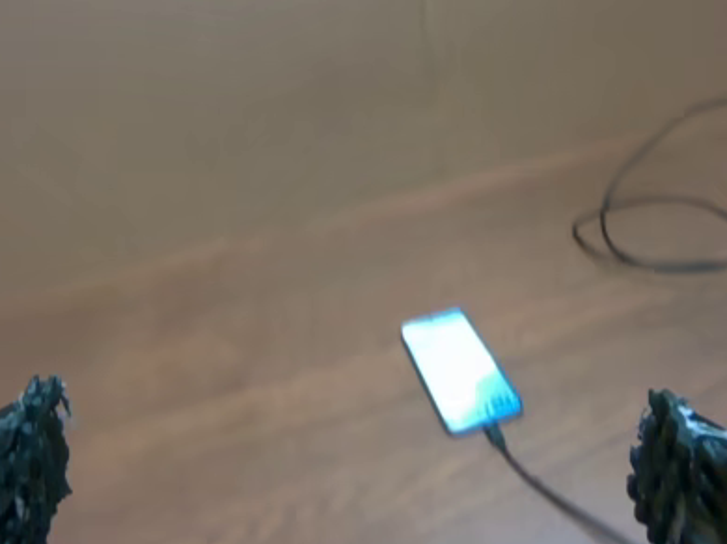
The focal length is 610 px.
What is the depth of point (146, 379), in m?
0.696
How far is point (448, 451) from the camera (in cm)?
53.7
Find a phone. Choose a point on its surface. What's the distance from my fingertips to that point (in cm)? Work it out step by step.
Where the fingertips would meet: pixel (351, 429), depth ≈ 9.5 cm
Phone: pixel (474, 397), depth ≈ 57.9 cm
Ahead = object depth − fingertip depth = 57.9 − 9.5 = 48.4 cm
Right of the fingertips ≈ 11.3 cm
Down from the fingertips ≈ 14.1 cm
Total distance = √(ahead² + right² + down²) = √(48.4² + 11.3² + 14.1²) = 51.7 cm
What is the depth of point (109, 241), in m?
0.944
